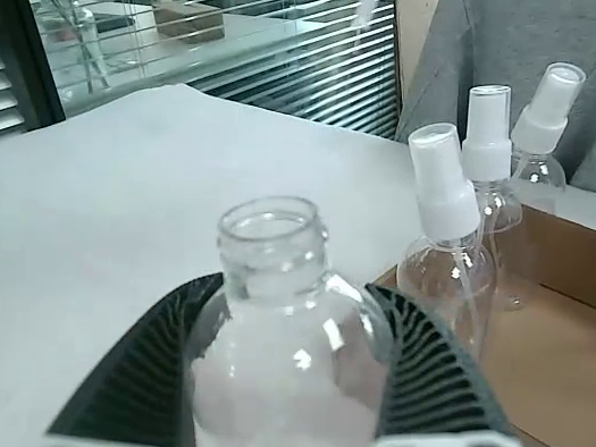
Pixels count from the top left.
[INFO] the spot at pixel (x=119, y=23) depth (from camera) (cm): 80.1
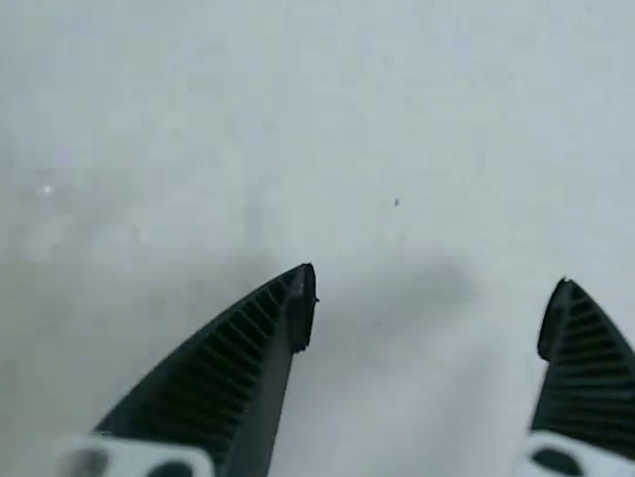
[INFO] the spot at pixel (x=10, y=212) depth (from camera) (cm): 16.1
